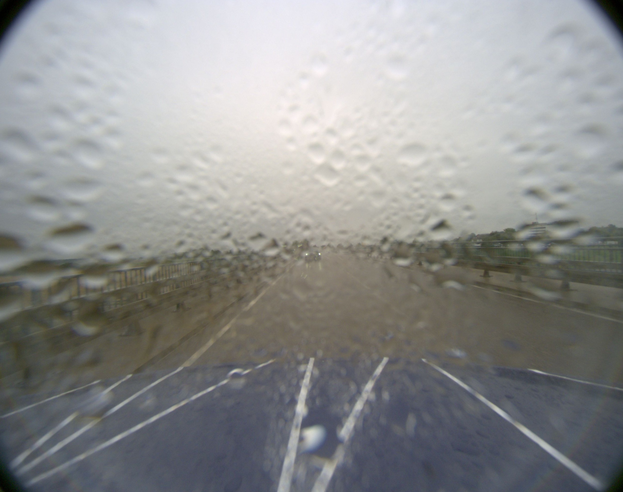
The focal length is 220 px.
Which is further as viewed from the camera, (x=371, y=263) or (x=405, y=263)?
(x=371, y=263)

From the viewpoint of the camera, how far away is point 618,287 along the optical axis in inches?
184

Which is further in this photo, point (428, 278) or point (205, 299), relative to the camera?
point (428, 278)

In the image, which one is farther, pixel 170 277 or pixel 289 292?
pixel 289 292

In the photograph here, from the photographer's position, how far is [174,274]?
20.8 ft

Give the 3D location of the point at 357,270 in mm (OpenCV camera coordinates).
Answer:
(2830, 1376, 13949)

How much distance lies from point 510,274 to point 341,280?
597 centimetres

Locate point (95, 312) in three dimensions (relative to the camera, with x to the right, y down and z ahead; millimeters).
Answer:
(-3052, 899, 3072)

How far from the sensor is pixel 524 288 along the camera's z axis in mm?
6863

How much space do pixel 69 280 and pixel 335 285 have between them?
112 m

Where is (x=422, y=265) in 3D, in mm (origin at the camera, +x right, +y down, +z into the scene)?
(6928, 1058, 13861)

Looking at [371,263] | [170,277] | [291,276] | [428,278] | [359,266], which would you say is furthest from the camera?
[371,263]

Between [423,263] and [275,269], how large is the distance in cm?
1028

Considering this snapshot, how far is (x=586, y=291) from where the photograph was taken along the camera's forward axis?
236 inches

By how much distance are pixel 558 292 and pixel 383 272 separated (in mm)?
6981

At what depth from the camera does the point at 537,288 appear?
6676mm

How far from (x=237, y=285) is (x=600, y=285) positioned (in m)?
10.4

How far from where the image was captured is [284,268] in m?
16.0

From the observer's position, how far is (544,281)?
6176 millimetres

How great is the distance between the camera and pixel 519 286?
713 cm

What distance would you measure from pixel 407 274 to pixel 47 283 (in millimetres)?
112169

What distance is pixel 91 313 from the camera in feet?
9.96

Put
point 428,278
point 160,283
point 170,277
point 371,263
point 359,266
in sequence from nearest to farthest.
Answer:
point 160,283 → point 170,277 → point 428,278 → point 359,266 → point 371,263
